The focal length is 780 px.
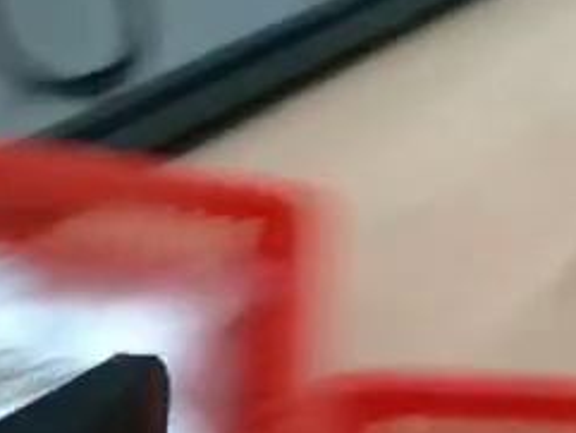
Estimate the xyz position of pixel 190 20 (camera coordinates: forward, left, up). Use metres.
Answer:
(1.594, 0.197, 0.398)

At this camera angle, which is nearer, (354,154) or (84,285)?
(84,285)

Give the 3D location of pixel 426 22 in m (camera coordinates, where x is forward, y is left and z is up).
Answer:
(0.323, -0.058, 0.081)

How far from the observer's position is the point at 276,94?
0.281m

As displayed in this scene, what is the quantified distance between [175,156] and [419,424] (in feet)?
0.418

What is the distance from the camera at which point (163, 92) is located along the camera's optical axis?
0.824 feet

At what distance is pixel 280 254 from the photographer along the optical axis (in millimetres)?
188

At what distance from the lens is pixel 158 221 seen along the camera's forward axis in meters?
0.191

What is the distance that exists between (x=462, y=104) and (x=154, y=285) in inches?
6.19

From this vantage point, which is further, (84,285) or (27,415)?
(84,285)

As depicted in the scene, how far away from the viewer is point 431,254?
0.252 metres

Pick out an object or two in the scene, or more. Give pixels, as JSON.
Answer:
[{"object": "white packet", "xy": [22, 357]}]

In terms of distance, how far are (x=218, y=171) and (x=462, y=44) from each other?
0.413 feet

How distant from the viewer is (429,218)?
261 millimetres

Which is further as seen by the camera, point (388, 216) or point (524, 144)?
point (524, 144)

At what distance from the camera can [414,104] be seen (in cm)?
29.4

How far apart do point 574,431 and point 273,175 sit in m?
0.125

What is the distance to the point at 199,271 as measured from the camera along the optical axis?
0.196 m
